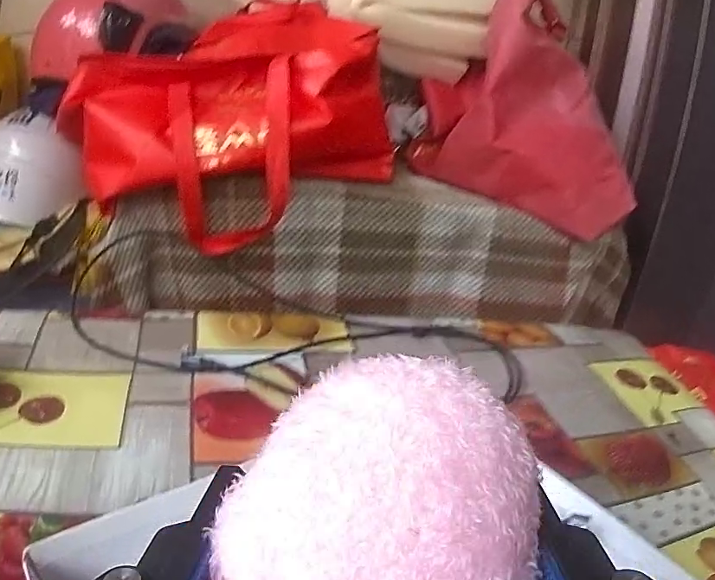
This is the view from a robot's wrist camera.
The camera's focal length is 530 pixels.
[request] What's the depth of the fluffy pink plush at <381, 540> in this frame? [m] Use a full sentence.
[reply] The fluffy pink plush at <381, 540> has a depth from the camera of 0.073 metres.
[request] What's the depth of the fruit-print tablecloth at <78, 411> in this frame? [m] Use a full sentence.
[reply] The fruit-print tablecloth at <78, 411> has a depth from the camera of 0.365 metres.
[request] What's the depth of the white tray at <78, 549> in this frame? [m] Use a full sentence.
[reply] The white tray at <78, 549> has a depth from the camera of 0.218 metres.
[request] What's the depth of the spot at <506, 39> in this frame? [m] Use a full sentence.
[reply] The spot at <506, 39> has a depth from the camera of 0.596 metres.
[request] What's the depth of the spot at <245, 173> in this frame? [m] Use a full sentence.
[reply] The spot at <245, 173> has a depth from the camera of 0.581 metres.
